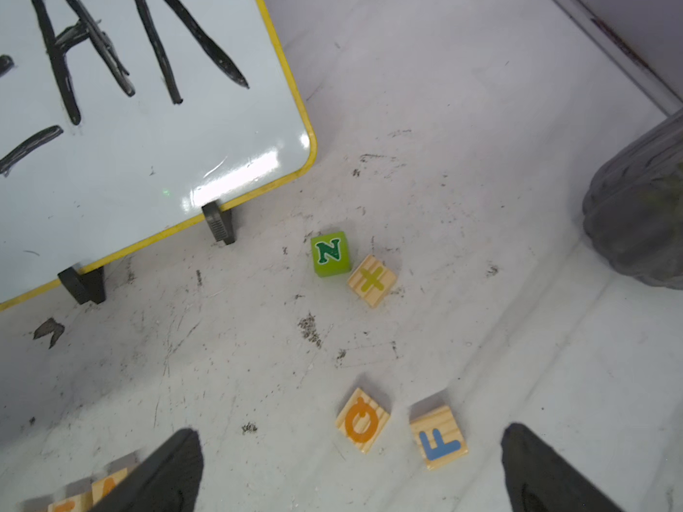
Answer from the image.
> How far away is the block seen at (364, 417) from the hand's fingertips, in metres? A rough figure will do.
0.15 metres
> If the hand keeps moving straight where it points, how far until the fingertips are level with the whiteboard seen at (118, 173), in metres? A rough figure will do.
0.21 metres
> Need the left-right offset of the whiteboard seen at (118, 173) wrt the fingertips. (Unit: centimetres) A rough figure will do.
19 centimetres left
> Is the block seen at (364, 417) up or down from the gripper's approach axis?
down
